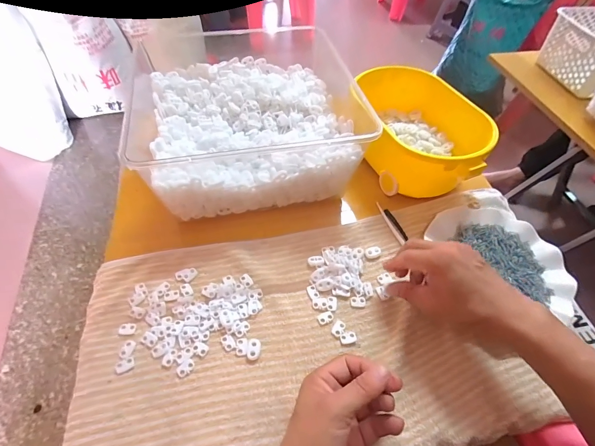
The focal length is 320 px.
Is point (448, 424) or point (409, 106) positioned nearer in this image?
point (448, 424)

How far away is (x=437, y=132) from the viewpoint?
1.779 ft

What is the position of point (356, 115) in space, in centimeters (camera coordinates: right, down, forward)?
(9.6, -17.4, 51.5)

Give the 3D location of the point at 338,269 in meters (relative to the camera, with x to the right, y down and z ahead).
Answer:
(0.053, 0.061, 0.412)

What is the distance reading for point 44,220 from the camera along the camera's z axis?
3.518 ft

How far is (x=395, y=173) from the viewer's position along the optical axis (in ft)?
1.534

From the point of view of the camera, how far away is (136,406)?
0.322 metres

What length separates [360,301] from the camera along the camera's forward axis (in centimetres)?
39.8

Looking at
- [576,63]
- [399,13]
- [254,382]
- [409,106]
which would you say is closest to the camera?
[254,382]

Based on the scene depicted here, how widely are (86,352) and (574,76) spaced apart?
102.3 centimetres

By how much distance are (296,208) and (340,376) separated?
290 mm

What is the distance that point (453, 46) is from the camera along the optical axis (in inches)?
53.84

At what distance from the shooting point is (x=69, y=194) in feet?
3.707

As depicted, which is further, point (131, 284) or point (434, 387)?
point (131, 284)

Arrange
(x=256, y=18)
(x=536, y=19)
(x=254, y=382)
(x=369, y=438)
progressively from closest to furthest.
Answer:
(x=369, y=438)
(x=254, y=382)
(x=536, y=19)
(x=256, y=18)

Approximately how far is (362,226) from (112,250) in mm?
361

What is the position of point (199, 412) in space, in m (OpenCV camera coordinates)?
(-0.100, 0.193, 0.323)

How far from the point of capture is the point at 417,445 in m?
0.313

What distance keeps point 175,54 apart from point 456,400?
1.545 meters

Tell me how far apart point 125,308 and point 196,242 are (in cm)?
14.1

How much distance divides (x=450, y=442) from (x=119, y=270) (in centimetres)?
42.1

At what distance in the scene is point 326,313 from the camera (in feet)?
1.268

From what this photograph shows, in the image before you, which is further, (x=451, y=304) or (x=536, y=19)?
(x=536, y=19)
